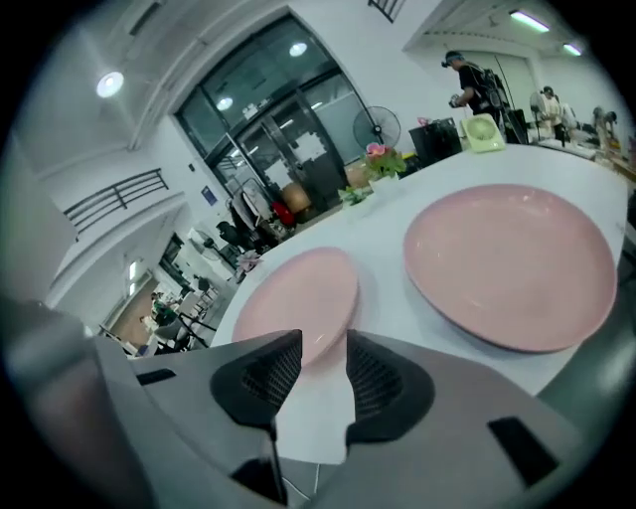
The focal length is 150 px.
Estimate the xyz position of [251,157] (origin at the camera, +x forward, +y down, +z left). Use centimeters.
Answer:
(292.8, -231.3, 163.4)

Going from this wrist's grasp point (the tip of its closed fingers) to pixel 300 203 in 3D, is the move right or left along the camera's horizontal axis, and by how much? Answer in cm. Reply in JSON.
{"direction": "left", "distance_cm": 53.5}

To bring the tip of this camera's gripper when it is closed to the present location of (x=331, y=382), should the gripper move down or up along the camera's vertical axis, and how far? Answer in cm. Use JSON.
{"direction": "down", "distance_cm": 10.4}

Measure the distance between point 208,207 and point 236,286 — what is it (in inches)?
89.48

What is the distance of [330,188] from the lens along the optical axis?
332.1 cm

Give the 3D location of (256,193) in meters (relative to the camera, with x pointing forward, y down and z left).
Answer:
(3.097, -1.450, 1.483)

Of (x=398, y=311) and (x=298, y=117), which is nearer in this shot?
(x=398, y=311)

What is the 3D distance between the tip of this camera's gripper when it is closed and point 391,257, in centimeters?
19.6

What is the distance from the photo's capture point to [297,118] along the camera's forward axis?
244.2cm

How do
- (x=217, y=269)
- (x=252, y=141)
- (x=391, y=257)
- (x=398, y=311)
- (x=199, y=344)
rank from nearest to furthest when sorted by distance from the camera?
(x=398, y=311)
(x=391, y=257)
(x=199, y=344)
(x=252, y=141)
(x=217, y=269)

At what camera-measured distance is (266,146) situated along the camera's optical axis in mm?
2788

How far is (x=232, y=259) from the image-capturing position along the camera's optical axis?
4223 millimetres

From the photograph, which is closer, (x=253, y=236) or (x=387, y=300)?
(x=387, y=300)

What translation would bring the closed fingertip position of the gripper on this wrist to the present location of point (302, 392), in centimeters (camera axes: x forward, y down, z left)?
(5.4, 12.7, 2.0)

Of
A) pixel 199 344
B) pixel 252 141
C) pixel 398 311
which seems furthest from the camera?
pixel 252 141

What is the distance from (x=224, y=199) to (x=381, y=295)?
4237 mm

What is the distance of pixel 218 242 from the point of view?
13.114 ft

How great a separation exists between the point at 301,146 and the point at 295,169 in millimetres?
519

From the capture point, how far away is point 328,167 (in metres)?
3.040

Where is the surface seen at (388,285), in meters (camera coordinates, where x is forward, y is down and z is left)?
(0.215, 0.043, -0.099)

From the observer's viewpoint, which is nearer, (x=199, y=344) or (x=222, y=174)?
(x=199, y=344)

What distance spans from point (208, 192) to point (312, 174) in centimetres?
269.1

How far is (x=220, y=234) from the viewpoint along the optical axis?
8.202 ft

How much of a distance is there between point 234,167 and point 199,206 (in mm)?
1470

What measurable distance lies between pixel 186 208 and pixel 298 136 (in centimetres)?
367.3

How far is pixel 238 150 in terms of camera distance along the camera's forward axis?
9.112 ft

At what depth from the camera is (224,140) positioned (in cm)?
262.7
